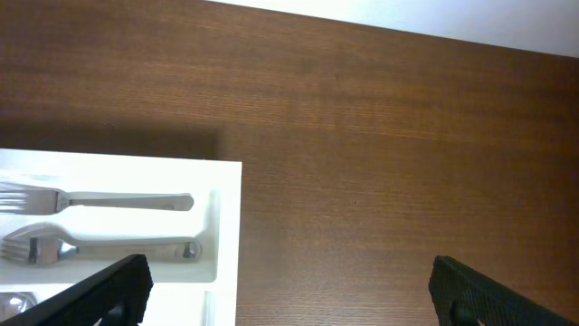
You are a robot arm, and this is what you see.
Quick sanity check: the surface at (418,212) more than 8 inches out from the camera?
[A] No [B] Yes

[B] Yes

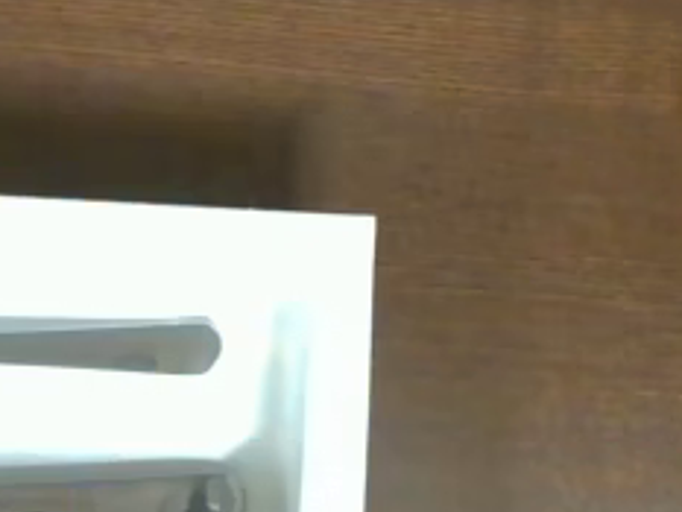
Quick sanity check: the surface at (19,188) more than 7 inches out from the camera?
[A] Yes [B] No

[A] Yes

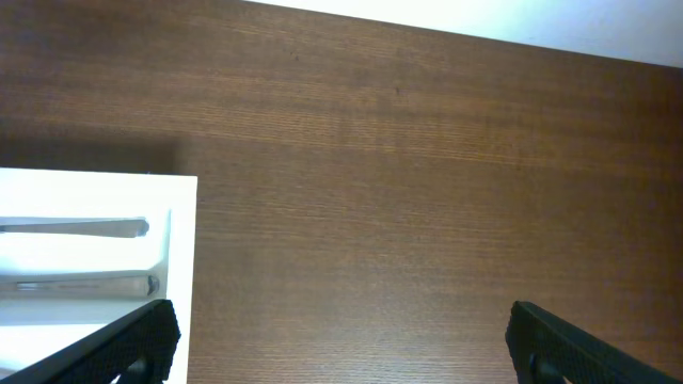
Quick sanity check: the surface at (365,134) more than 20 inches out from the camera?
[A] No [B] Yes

[A] No

